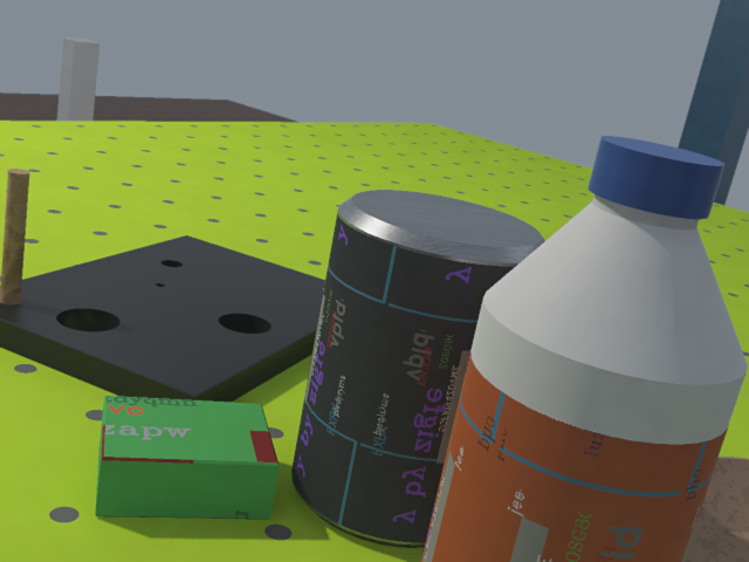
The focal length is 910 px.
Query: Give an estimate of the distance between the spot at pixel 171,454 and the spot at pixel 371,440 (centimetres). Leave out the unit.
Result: 6.6
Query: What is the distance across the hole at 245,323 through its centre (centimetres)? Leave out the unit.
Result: 2.6
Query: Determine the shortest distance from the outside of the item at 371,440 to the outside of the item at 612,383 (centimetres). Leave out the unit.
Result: 1.9
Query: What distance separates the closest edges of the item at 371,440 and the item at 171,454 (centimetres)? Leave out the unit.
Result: 1.0
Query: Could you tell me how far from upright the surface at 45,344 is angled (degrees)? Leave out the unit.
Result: 1
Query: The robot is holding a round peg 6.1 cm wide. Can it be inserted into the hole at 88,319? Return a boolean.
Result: False
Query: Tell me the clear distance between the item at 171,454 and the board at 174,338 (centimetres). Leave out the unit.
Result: 2.1
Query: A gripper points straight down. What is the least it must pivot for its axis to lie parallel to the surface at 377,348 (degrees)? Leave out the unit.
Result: 0
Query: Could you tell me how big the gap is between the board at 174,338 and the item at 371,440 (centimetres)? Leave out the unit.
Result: 4.7
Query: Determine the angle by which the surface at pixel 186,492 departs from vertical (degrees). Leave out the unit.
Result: 0
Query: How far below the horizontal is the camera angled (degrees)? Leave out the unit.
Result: 17
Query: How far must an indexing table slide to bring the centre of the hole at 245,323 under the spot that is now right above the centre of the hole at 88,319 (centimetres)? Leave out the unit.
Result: 7.4
